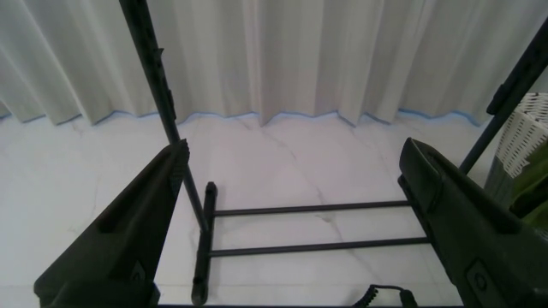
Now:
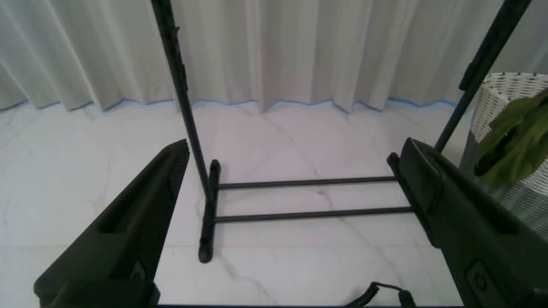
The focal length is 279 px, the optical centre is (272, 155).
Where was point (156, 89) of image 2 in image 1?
[148, 100]
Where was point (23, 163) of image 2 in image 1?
[2, 186]
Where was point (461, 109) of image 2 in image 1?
[489, 134]
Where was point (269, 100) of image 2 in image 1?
[269, 112]
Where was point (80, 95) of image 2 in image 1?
[66, 108]
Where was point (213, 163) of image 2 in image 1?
[209, 186]
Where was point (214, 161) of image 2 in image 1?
[210, 183]
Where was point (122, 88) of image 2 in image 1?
[113, 99]
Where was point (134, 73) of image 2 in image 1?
[125, 84]
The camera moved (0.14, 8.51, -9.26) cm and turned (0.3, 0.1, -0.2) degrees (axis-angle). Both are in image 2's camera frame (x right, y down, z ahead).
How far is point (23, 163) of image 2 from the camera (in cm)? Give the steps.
Match in image 1: (2, 186)
Lens distortion: small
Corrected for the turn = (2, 186) rotated by (-0.3, -0.1, 0.2) degrees = (1, 187)
Shift in y = 187 - 163 = 24 px
Pixels from centre = 187 - 155 = 32 px
Depth = (focal length * move down - pixels from centre * move ahead) / shift = (279 * 8.51 - 32 * (-9.26)) / 24 = (2374.29 - (-296.32)) / 24 = 2670.61 / 24 = 111.3 cm
